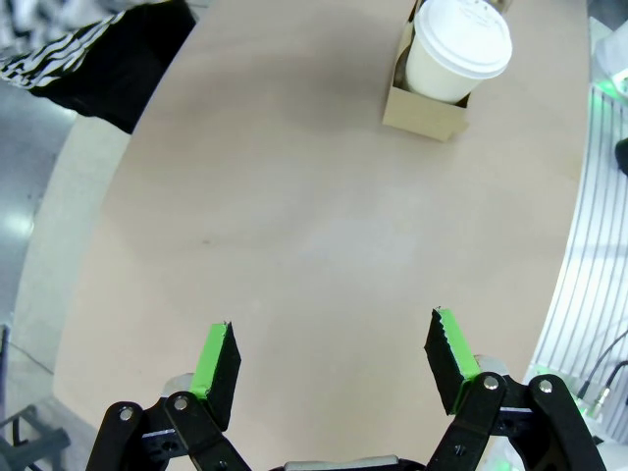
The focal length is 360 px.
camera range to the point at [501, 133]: 41 cm.
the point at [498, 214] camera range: 40 cm.
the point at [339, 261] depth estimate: 41 cm.
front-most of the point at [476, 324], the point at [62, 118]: The point at [476, 324].
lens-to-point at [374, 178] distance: 41 cm.
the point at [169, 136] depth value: 44 cm.
